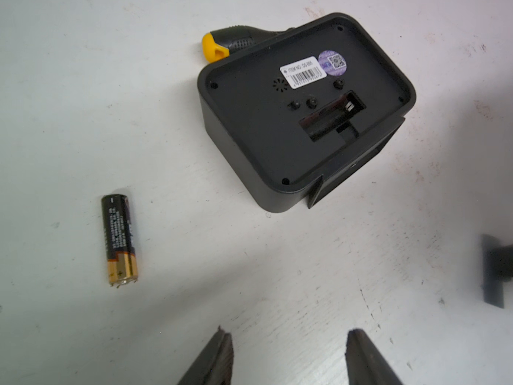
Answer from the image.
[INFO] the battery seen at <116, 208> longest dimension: 50 millimetres
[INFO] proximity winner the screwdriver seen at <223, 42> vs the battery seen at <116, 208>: the battery
